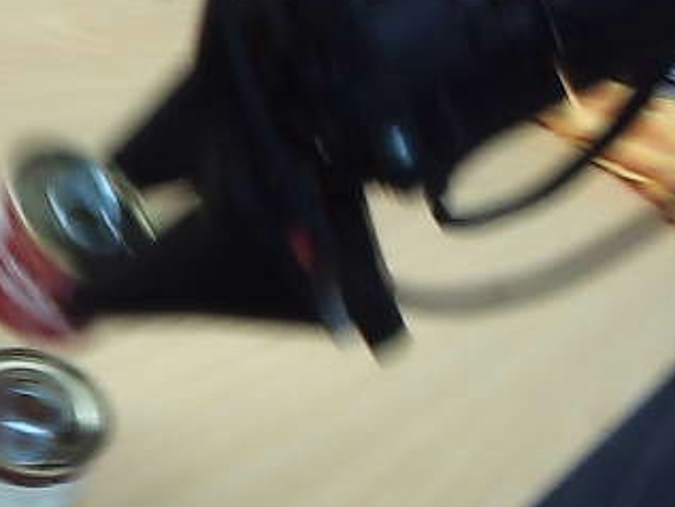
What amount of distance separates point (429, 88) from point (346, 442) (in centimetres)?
23.4

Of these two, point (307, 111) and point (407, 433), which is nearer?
point (307, 111)

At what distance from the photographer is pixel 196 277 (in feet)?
0.881

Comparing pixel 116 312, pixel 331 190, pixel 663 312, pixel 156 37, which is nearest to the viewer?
pixel 331 190

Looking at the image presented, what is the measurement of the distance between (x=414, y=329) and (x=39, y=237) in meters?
0.302

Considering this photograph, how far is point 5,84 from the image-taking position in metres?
0.538

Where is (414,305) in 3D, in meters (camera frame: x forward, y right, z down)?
(0.570, 0.045, 0.031)

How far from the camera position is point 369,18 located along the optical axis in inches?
10.17

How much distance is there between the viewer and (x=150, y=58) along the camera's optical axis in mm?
640

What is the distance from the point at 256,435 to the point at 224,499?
4.2cm

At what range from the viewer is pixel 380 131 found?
0.845ft

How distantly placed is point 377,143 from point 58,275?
105 millimetres

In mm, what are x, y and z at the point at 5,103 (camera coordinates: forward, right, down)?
(524, -182, -82)

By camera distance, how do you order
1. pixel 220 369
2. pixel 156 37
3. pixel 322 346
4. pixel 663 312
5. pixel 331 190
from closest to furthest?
pixel 331 190
pixel 220 369
pixel 322 346
pixel 156 37
pixel 663 312

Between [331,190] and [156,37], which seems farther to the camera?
[156,37]

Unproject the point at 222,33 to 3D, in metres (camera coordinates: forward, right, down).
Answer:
(0.268, -0.032, -0.061)

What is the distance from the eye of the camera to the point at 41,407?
12.75 inches

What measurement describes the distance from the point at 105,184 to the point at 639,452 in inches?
72.20

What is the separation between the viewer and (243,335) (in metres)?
0.475

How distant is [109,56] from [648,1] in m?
0.433

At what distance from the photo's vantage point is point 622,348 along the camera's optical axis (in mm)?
656

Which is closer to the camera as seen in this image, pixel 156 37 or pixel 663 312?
pixel 156 37

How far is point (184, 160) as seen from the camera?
0.320 m
